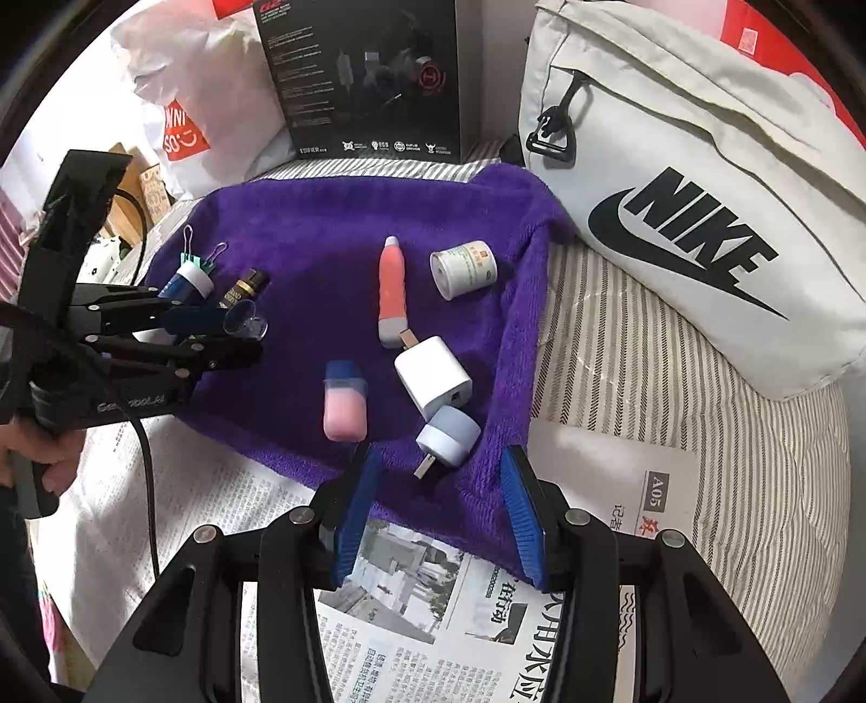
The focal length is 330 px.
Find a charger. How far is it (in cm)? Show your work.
Pixel: (434, 379)
Endpoints: (414, 343), (451, 405)
Size in the image = sqrt((451 - 414)**2 + (405 - 343)**2) = 72 px
Actual size ~ 3.4 cm
Distance from the camera = focal length * actual size / size in the image = 330 * 3.4 / 72 = 15.6 cm
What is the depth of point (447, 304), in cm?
19.8
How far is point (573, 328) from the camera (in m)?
0.193
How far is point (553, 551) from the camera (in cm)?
6.7
